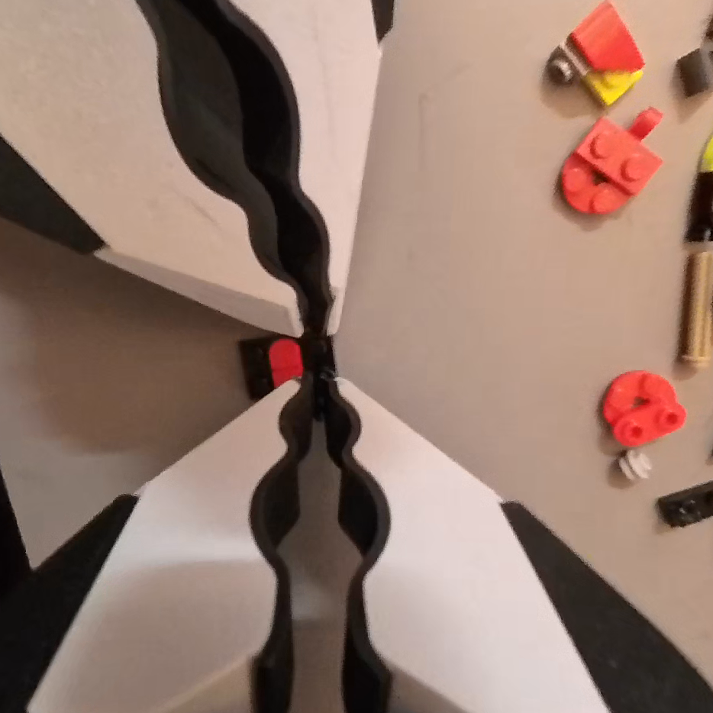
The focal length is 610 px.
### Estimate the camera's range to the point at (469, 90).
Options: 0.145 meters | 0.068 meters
0.145 meters

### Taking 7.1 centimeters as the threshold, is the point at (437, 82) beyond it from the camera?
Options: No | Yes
Yes

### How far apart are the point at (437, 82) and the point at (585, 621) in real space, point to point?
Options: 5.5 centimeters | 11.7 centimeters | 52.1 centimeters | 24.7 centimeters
11.7 centimeters

